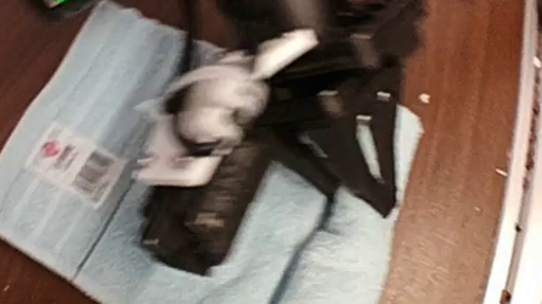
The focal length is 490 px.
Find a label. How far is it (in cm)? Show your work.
Position in the image: (72, 163)
Edges: (62, 188), (88, 139)
Size in the image = √((88 − 62)² + (188 − 139)²) = 55 px
Actual size ≈ 3.0 cm
Distance = focal length × actual size / size in the image = 490 × 3.0 / 55 = 26.7 cm
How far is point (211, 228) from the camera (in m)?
0.150
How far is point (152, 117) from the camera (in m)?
0.266
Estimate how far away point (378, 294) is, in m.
0.208
